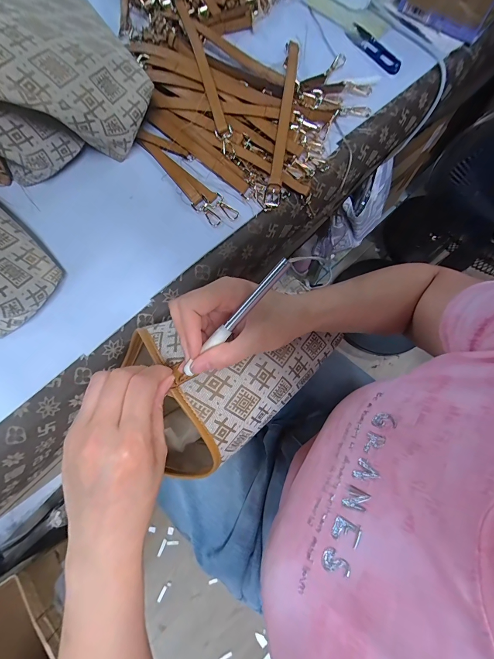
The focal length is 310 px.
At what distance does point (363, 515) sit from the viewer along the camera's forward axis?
21.4cm

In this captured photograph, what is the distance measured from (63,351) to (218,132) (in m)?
0.350

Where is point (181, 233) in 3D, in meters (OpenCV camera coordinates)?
(-0.087, -0.129, 0.410)

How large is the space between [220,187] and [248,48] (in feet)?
0.937

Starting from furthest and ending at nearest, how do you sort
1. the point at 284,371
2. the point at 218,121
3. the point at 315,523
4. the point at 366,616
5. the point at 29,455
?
the point at 218,121 > the point at 29,455 > the point at 284,371 > the point at 315,523 > the point at 366,616

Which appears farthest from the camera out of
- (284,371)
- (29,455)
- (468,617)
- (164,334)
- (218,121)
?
(218,121)

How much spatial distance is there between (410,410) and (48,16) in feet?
1.803

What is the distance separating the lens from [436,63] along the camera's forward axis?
459mm

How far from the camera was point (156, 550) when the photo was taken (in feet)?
3.084

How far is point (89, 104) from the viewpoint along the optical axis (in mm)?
343

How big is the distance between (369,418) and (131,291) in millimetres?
307

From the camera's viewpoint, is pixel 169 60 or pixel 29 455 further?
pixel 169 60

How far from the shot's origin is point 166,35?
1.507 ft

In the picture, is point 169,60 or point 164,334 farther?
point 169,60

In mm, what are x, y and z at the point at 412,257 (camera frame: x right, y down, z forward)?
(617, -270, 1146)

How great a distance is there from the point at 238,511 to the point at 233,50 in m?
0.668

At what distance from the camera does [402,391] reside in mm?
265

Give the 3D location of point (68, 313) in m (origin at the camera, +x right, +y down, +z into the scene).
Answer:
(-0.221, -0.020, 0.380)

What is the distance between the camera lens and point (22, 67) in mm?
299

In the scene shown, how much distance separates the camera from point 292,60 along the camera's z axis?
0.477 m

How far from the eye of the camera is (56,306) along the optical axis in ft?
1.255

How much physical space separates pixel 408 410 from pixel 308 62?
54.6 cm

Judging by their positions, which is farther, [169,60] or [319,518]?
[169,60]
